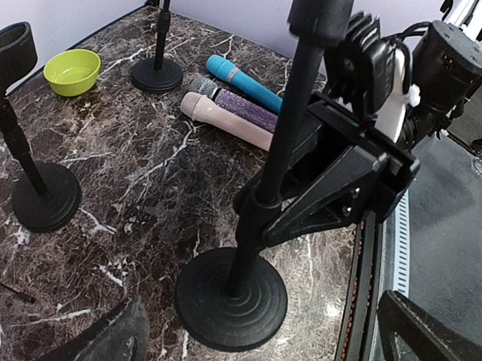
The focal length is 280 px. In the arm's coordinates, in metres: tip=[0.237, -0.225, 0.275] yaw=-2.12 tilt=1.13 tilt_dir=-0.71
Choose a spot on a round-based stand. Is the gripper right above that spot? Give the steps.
Round-based stand: at (226, 323)
Spot straight below the gripper: (203, 340)
Offset right in the picture: about 0.022 m
Offset up in the picture: about 0.018 m
Picture right, in the arm's axes = (cos(yaw), sin(yaw)) = (cos(-2.12), sin(-2.12)) = (-0.522, -0.853)
Picture up, in the arm's axes = (-sin(yaw), cos(yaw)) = (0.853, -0.522)
Move = offset right * picture right + offset up * picture up = 0.022 * (-0.522, -0.853) + 0.018 * (0.853, -0.522) = (0.004, -0.028) m
New position = tip + move = (0.237, -0.225) + (0.004, -0.028) = (0.241, -0.253) m
Length of the move = sqrt(0.004^2 + (-0.028)^2) = 0.028 m
Lined up (within 0.02 m)? 0.028 >= 0.02, so no
